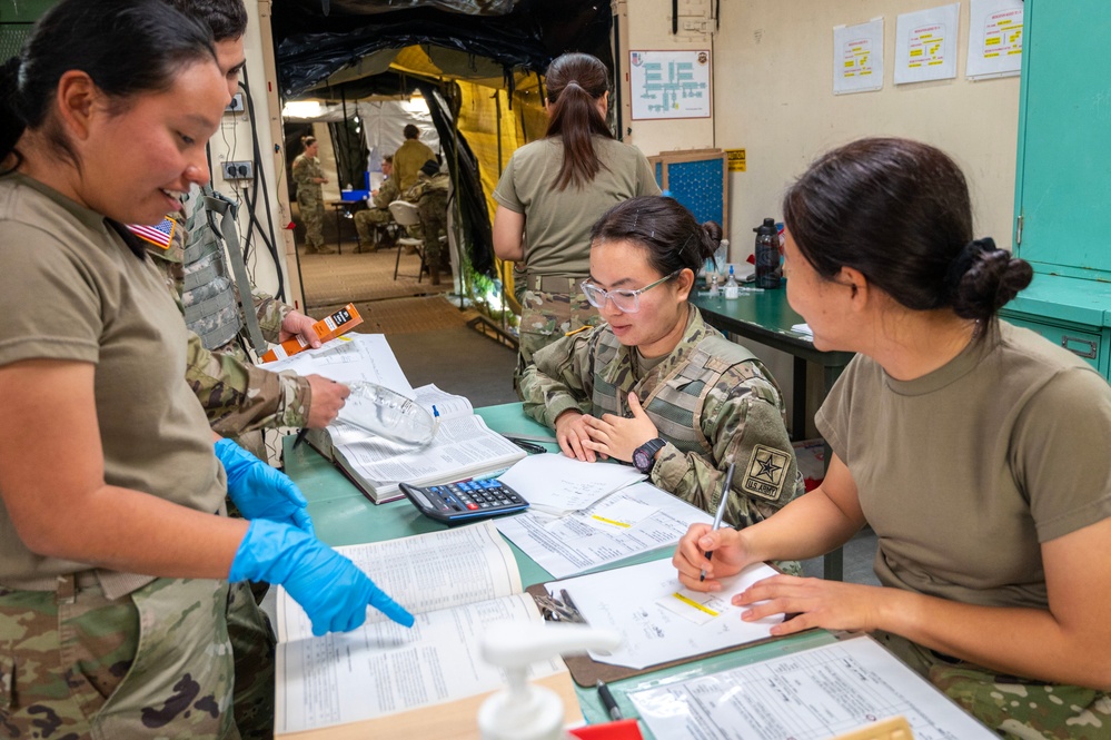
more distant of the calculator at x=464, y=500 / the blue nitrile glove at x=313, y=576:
The calculator.
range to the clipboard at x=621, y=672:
119.3 centimeters.
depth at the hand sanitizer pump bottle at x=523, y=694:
78.3 centimeters.
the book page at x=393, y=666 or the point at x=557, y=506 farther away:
The point at x=557, y=506.
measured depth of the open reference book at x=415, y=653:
119.8 centimeters.
